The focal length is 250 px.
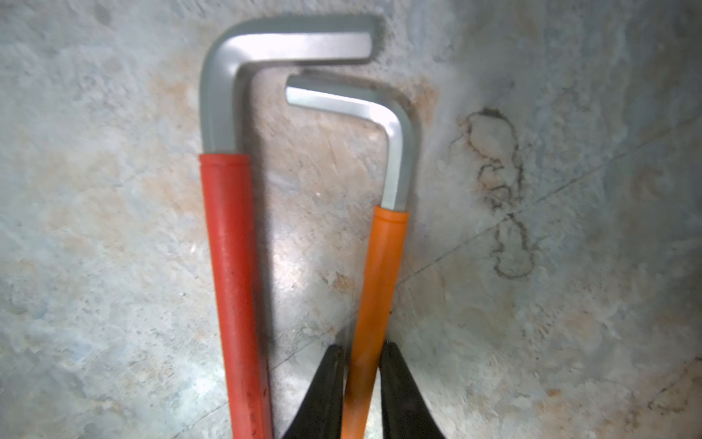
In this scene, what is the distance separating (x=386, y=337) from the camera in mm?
94

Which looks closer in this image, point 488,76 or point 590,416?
point 488,76

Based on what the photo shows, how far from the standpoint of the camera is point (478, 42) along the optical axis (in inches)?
2.90

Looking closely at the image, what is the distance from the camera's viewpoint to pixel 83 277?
9.2 cm

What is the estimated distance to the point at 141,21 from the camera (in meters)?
0.074

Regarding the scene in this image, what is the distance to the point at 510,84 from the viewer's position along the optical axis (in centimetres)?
7.6

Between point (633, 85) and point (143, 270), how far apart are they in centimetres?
17.4

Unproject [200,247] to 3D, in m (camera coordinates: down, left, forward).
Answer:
(0.010, 0.055, 0.089)

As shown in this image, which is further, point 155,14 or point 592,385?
point 592,385

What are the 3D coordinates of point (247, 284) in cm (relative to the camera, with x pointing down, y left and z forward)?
(2.0, 3.4, 8.0)

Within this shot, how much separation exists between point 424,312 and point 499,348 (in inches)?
1.28

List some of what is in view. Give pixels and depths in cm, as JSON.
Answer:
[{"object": "desktop", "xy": [570, 190], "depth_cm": 8.2}, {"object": "orange hex key", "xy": [379, 265], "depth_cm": 8.1}, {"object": "red hex key", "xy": [231, 265], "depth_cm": 7.6}]

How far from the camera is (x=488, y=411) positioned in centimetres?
10.0

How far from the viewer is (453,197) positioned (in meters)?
0.083

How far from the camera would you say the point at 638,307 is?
0.292 ft

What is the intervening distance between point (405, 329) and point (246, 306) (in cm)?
5.7

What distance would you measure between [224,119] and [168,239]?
0.159ft

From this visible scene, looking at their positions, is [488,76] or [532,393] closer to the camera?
[488,76]
